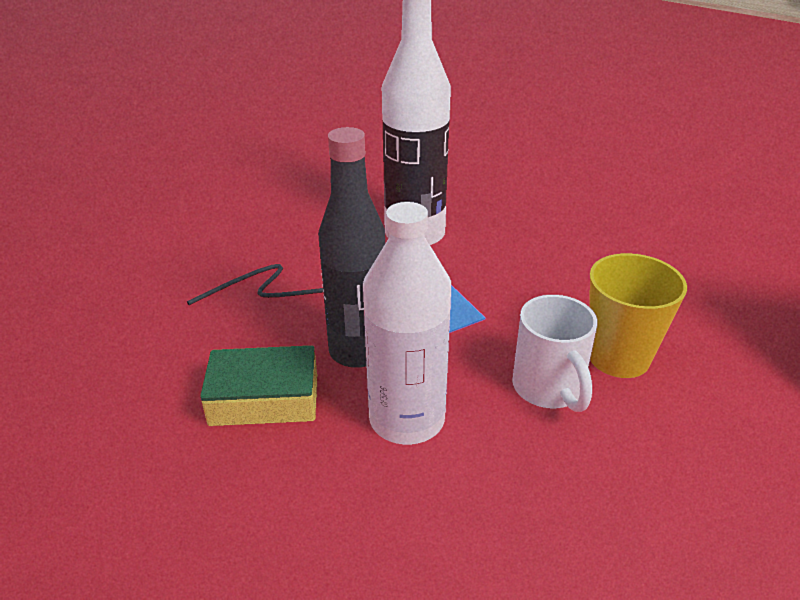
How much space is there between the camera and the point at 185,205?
949 millimetres

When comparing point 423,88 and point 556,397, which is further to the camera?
point 423,88

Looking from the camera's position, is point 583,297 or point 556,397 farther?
point 583,297

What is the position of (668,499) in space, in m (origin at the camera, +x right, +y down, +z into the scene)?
(0.216, 0.161, 0.572)

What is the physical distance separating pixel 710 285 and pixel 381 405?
1.410 feet

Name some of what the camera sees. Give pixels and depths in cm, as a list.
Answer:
- bottle [407,331]: 54.0 cm
- cup [629,324]: 63.2 cm

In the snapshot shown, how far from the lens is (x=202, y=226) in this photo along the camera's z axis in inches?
35.69

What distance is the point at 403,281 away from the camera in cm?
52.4

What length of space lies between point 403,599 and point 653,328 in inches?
12.57

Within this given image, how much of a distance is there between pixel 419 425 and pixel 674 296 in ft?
0.877

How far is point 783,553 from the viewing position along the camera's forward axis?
0.533 meters

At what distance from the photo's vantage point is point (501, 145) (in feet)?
3.568

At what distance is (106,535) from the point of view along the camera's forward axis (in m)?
0.549

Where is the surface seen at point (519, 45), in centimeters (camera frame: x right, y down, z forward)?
(24.5, -52.2, 145.7)

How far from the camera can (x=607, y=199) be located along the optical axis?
0.955 meters

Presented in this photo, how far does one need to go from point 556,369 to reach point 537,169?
1.565 ft

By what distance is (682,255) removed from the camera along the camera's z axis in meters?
0.848

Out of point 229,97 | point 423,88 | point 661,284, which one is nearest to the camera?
point 661,284
